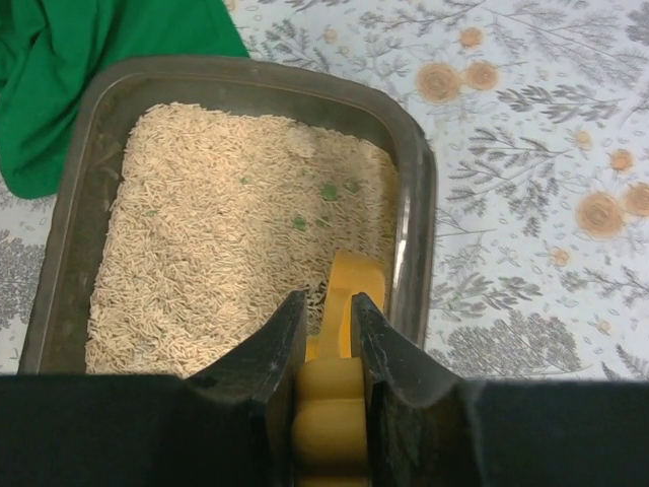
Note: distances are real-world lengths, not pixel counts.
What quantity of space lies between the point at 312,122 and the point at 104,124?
15.5cm

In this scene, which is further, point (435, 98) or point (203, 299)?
point (435, 98)

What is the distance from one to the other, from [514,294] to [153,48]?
38.1 cm

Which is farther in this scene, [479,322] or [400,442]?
[479,322]

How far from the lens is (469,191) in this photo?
0.376 m

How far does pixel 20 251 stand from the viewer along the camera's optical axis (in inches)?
14.71

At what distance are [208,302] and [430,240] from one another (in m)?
0.176

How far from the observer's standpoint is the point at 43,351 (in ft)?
0.913

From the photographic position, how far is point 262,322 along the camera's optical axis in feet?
1.136

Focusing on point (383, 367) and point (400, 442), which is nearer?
point (400, 442)

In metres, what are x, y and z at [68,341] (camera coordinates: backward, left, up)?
(-0.318, 0.186, -0.071)

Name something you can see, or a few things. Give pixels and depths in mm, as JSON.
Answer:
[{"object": "litter box", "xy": [423, 203], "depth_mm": 285}]

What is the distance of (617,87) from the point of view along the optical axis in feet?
1.283

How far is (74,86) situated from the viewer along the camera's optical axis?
0.361 meters

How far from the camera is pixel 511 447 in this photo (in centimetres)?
3.3

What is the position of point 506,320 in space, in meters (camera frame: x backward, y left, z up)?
(-0.359, -0.151, -0.063)

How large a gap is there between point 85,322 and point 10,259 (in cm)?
10.4

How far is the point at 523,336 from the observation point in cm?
35.6
